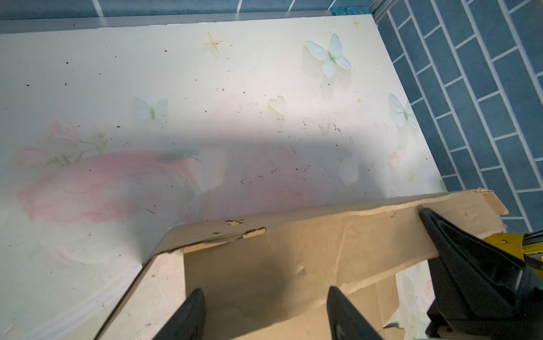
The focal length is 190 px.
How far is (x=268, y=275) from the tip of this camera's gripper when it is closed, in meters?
0.01

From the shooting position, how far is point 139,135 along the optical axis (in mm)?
246

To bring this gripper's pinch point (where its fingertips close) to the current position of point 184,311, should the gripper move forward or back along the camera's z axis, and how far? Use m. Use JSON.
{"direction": "back", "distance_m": 0.017}

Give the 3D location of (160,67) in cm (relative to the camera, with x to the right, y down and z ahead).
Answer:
(-14.7, -15.7, 27.0)

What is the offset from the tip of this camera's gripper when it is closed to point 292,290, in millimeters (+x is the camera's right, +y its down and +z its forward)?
(17, 4, 12)

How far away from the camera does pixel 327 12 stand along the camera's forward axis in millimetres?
453

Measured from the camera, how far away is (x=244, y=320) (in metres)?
0.09

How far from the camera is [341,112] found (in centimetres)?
39.5

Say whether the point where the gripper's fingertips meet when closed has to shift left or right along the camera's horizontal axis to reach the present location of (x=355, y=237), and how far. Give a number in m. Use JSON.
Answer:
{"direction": "right", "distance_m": 0.067}

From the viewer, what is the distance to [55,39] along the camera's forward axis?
228 millimetres

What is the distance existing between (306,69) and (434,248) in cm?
34.6

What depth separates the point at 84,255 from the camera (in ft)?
0.68

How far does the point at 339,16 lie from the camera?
0.45 meters

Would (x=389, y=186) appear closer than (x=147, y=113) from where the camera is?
No

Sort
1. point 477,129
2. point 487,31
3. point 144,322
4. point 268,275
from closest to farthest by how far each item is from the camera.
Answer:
point 268,275 < point 144,322 < point 487,31 < point 477,129

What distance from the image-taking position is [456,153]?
51.3 centimetres

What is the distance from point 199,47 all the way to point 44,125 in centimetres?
21.6

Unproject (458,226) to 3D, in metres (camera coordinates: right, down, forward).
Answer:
(0.194, 0.037, 0.188)

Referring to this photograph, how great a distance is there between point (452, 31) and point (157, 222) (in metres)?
0.72

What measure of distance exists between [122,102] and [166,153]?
0.262 ft

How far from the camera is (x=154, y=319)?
219 millimetres

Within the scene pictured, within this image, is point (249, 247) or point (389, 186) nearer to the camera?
point (249, 247)

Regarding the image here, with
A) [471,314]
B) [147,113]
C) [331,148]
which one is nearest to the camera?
[471,314]

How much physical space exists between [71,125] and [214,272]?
0.839 feet

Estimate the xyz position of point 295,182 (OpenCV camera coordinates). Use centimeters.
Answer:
(5.4, -0.5, 32.3)

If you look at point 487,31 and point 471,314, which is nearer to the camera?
point 471,314

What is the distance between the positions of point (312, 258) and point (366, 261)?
4.4cm
